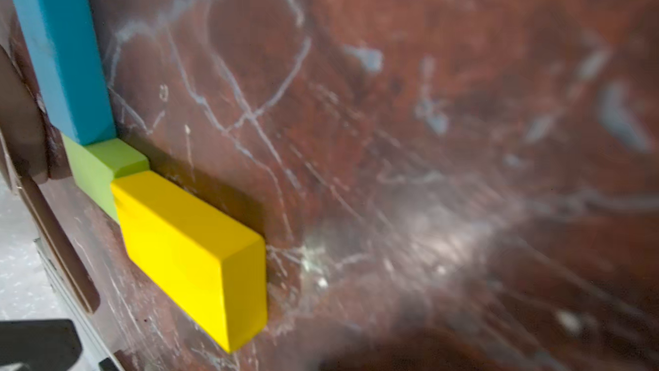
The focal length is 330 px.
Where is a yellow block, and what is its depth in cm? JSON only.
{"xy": [202, 257], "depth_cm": 8.2}
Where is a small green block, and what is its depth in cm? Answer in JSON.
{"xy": [107, 160], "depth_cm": 11.6}
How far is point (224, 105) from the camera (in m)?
0.080
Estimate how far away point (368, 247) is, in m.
0.065
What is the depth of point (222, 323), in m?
0.086
